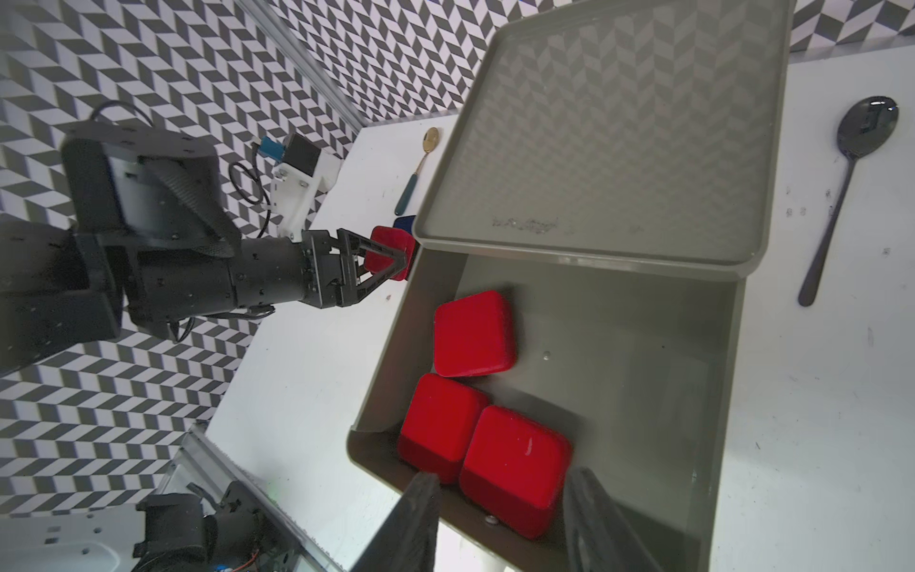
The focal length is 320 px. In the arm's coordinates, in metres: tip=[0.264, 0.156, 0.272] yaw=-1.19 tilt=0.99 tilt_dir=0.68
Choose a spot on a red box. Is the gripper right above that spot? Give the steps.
Red box: at (519, 455)
Where the gripper would land: (599, 476)
Error right in the image ≈ -0.026 m
Error up in the image ≈ 0.010 m
Image right, in the arm's axes = (cos(yaw), sin(yaw)) = (cos(-1.19), sin(-1.19)) = (0.372, -0.928)
Image up, in the arm's axes = (-sin(yaw), cos(yaw)) = (0.928, 0.372)
Move = error right × image right + error up × image up = -0.026 × (0.372, -0.928) + 0.010 × (0.928, 0.372) = (0.000, 0.028) m
New position = tip + move = (0.264, 0.156) + (0.000, 0.028) = (0.264, 0.184) m
Distance to move = √(0.000² + 0.028²) = 0.028 m
Lined up (within 0.02 m)? 0.028 ≥ 0.02, so no
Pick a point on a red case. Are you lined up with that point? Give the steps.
Red case: at (474, 328)
Where the gripper would land: (599, 476)
Error right in the image ≈ -0.052 m
Error up in the image ≈ 0.086 m
Image right, in the arm's axes = (cos(yaw), sin(yaw)) = (cos(-1.19), sin(-1.19)) = (0.372, -0.928)
Image up, in the arm's axes = (-sin(yaw), cos(yaw)) = (0.928, 0.372)
Move = error right × image right + error up × image up = -0.052 × (0.372, -0.928) + 0.086 × (0.928, 0.372) = (0.060, 0.080) m
New position = tip + move = (0.264, 0.156) + (0.060, 0.080) = (0.324, 0.236) m
Distance to move = √(0.060² + 0.080²) = 0.100 m
Lined up (within 0.02 m)? 0.100 ≥ 0.02, so no
